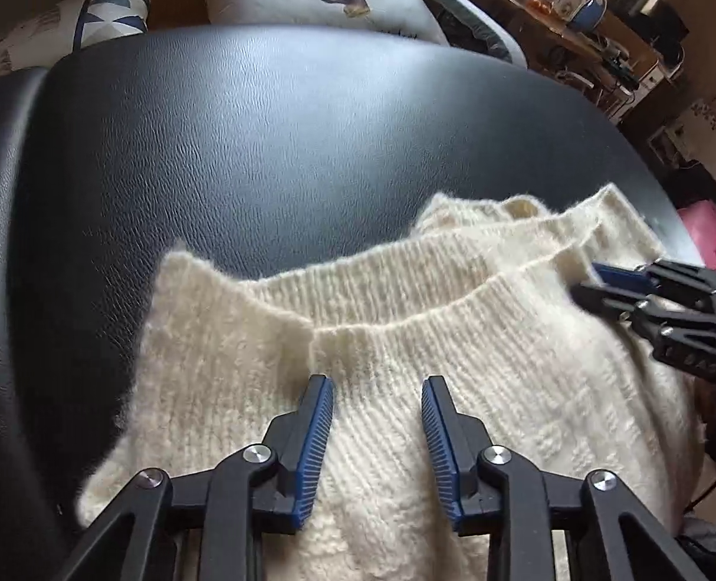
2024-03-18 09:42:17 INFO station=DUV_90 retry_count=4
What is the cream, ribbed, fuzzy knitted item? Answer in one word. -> Sweater
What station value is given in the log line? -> The station value in the log line is DUV_90.
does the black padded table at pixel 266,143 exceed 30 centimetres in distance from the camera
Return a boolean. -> False
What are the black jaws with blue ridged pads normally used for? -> Gripping and holding objects
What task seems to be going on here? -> Robot grippers are handling a piece of knitted clothing, perhaps to fold or straighten it.
